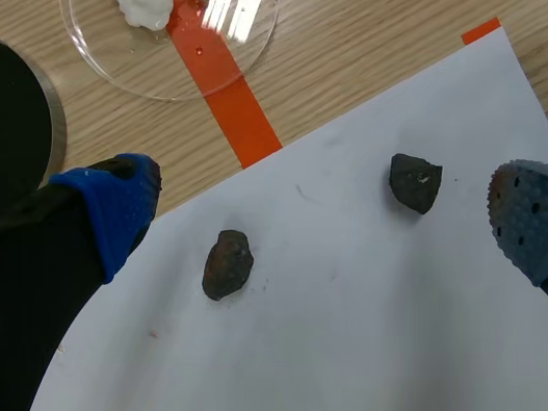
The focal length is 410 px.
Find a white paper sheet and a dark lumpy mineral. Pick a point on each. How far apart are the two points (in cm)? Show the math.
White paper sheet: at (372, 306), depth ≈ 18.7 cm
Dark lumpy mineral: at (229, 262), depth ≈ 16.5 cm
Difference across the image ≈ 6.8 cm
Depth difference = 18.7 − 16.5 = 2.2 cm
Straight-line distance = √(difference across the image² + depth difference²) = √(6.8² + 2.2²) = 7.1 cm
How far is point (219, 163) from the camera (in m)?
0.182
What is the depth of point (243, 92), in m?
0.181
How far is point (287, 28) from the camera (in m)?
0.181
